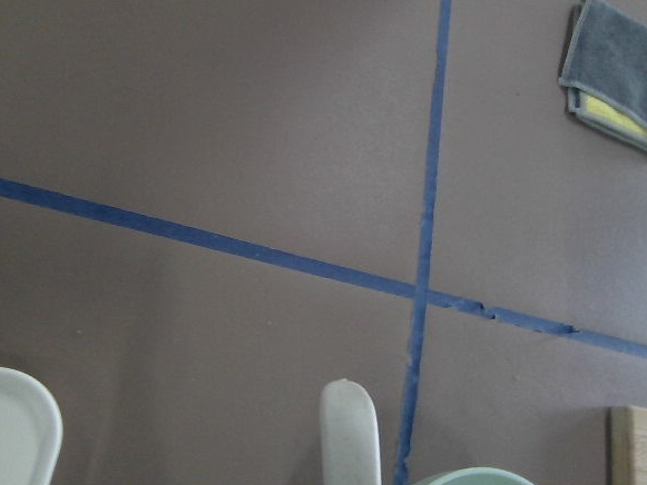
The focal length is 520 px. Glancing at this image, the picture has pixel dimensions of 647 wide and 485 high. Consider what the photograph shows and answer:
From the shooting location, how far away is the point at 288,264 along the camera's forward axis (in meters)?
0.32

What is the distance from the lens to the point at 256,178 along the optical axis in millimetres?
328

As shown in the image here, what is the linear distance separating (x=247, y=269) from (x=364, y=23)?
214 mm

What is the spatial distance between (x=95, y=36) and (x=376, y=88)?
0.19m

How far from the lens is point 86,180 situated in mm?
291

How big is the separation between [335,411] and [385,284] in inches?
7.16

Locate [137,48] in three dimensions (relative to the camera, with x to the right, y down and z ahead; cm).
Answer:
(-11.6, -12.1, 32.3)

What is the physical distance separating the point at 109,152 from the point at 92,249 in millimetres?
59

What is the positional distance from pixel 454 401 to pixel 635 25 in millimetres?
404

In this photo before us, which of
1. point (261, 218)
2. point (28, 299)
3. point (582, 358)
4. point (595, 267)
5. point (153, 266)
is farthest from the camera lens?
point (595, 267)

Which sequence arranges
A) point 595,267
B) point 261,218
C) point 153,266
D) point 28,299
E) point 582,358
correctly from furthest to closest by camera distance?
point 595,267, point 582,358, point 261,218, point 153,266, point 28,299

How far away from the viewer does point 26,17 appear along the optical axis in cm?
30.4

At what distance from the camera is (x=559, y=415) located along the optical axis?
1.188 feet

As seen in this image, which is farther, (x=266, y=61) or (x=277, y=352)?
(x=266, y=61)

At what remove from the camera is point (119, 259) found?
28.6 centimetres

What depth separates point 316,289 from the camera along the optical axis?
32.2 centimetres

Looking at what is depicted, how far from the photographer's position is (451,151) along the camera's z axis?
39.0 centimetres

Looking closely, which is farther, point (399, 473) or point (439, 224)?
point (439, 224)

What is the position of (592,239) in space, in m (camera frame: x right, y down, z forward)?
(0.216, -0.002, 0.418)

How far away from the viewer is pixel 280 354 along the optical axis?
304 millimetres

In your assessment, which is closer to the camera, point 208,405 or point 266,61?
point 208,405

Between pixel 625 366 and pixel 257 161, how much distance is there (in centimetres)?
31.5

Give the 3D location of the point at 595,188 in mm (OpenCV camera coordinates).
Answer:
(226, -45, 435)
